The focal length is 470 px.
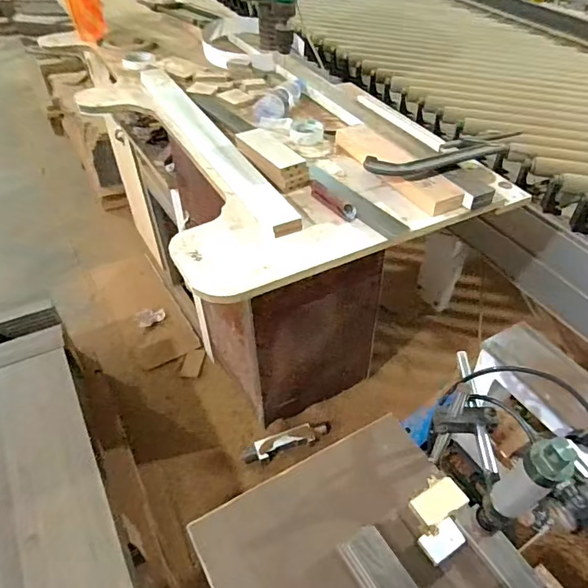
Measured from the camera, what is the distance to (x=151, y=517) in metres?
1.42

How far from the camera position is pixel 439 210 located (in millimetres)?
941

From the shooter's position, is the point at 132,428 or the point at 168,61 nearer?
the point at 168,61

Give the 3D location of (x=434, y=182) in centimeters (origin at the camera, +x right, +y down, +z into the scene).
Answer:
(29.8, -23.1, 97.3)

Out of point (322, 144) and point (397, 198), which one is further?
point (322, 144)

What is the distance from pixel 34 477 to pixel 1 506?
0.08m

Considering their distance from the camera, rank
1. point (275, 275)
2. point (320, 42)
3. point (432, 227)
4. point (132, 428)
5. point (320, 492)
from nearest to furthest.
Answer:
point (320, 492), point (275, 275), point (432, 227), point (132, 428), point (320, 42)

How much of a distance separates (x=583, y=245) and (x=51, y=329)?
64.77 inches

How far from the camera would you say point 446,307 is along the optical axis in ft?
6.88

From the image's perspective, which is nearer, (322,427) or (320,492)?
(320,492)

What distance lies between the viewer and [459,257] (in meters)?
1.98

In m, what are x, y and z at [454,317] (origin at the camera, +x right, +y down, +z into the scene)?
(0.737, 0.111, 2.073)

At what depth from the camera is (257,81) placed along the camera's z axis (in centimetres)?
143.2

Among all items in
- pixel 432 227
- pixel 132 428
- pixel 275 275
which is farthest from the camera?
pixel 132 428

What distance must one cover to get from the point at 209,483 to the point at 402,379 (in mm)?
797

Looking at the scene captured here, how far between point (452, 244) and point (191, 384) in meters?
1.23

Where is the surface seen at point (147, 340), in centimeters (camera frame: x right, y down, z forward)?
(-60.7, 20.6, 210.3)

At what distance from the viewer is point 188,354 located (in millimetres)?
1997

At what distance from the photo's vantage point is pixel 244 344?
1.43m

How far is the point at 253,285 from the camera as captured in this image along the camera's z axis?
823 millimetres

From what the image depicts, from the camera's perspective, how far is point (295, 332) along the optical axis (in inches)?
59.79

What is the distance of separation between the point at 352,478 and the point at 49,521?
779mm

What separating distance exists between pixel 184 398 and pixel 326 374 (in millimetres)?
575
